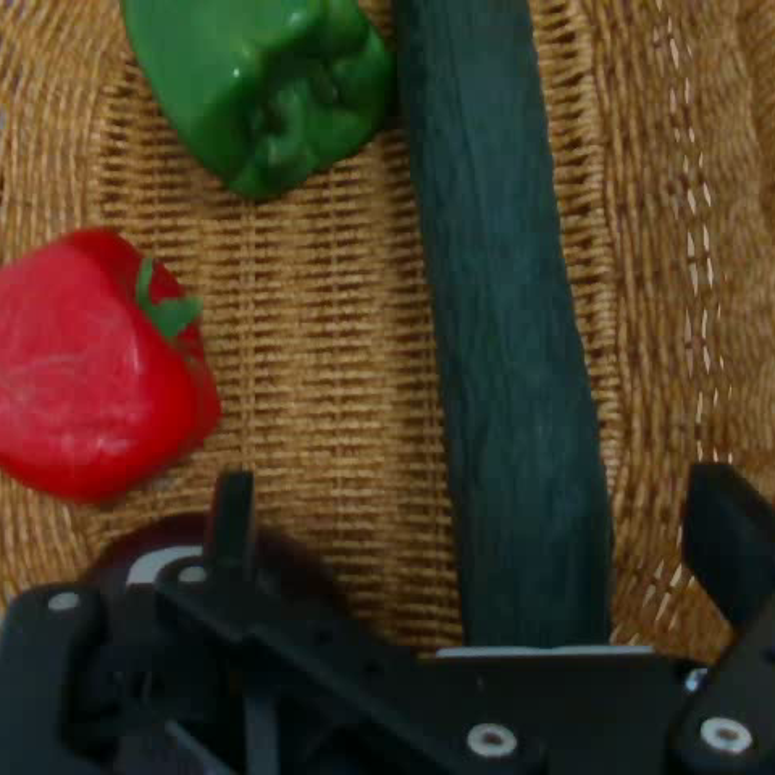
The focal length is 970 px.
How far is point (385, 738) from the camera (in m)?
0.099
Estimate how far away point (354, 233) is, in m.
0.307
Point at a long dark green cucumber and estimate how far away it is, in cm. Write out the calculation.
Position in the image: (509, 372)
Edges: (434, 329), (574, 313)
Span in the image = sqrt((574 - 434)^2 + (329 - 313)^2) = 141 px
True span ≈ 3.3 cm
Depth = focal length * true span / span in the image = 970 * 3.3 / 141 = 22.7 cm
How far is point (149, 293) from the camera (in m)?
0.280
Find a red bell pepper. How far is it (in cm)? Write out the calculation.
Position in the image: (78, 389)
Edges: (19, 258), (151, 479)
Span in the image = sqrt((151 - 19)^2 + (479 - 258)^2) = 257 px
True span ≈ 7.0 cm
Depth = focal length * true span / span in the image = 970 * 7.0 / 257 = 26.4 cm
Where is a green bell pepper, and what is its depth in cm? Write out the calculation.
Position in the image: (262, 73)
Edges: (155, 100), (388, 100)
Span in the image = 388 - 155 = 233 px
True span ≈ 6.9 cm
Depth = focal length * true span / span in the image = 970 * 6.9 / 233 = 28.7 cm
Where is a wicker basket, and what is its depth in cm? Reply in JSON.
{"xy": [695, 242], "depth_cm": 25.8}
